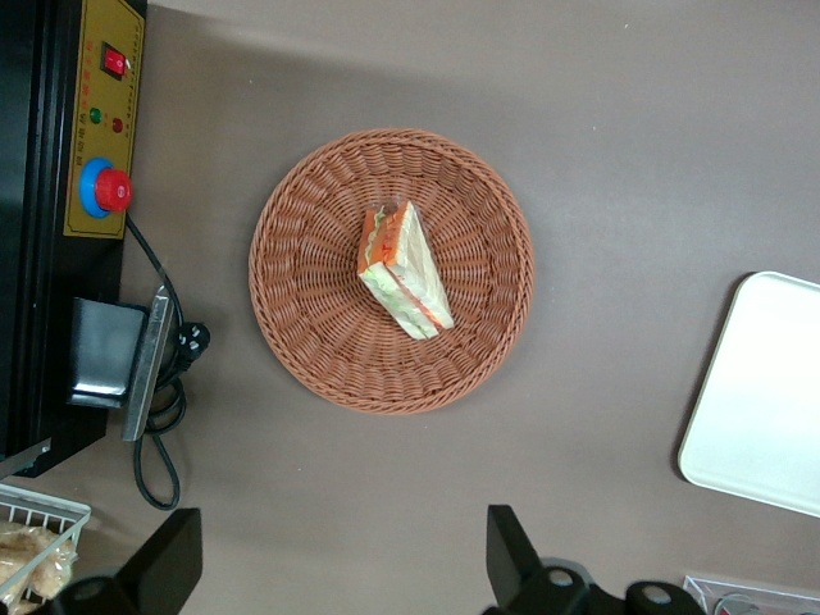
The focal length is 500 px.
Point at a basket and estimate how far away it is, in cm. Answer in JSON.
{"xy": [328, 332], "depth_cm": 55.3}
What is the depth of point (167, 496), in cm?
58.6
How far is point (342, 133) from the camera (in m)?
0.54
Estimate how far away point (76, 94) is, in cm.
42.1
